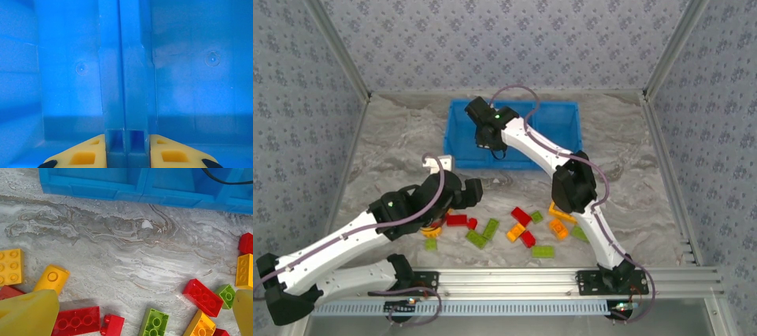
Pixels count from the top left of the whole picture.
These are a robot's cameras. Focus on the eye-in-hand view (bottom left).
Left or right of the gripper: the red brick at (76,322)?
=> left
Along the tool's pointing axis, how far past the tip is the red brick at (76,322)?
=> 99 millimetres
